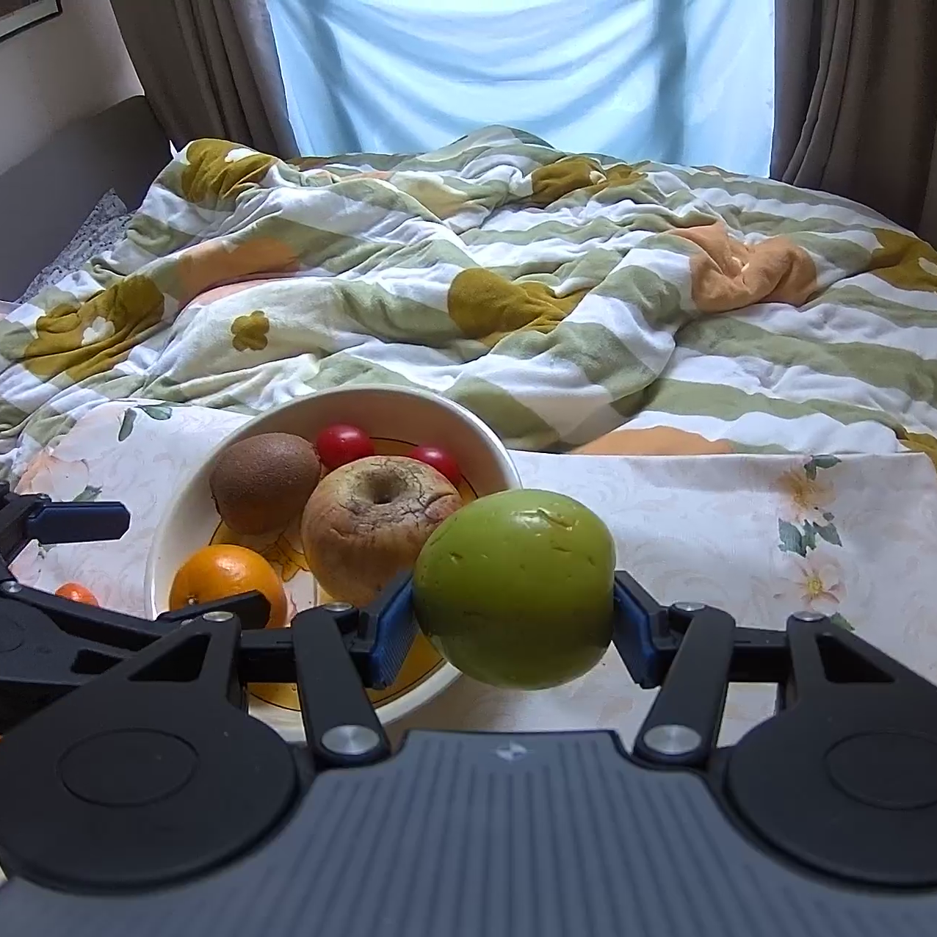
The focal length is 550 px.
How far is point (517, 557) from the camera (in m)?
0.111
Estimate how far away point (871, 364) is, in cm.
56.7
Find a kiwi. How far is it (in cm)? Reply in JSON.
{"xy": [263, 482], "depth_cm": 25.9}
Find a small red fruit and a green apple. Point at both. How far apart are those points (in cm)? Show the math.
Small red fruit: at (340, 446), depth: about 28.4 cm
Green apple: at (511, 581), depth: about 11.0 cm
Offset in the image plane: about 9.5 cm
Depth offset = 28.4 - 11.0 = 17.4 cm
Total distance = sqrt(offset in the image plane^2 + depth offset^2) = sqrt(9.5^2 + 17.4^2) = 19.8 cm
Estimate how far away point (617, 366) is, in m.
0.556
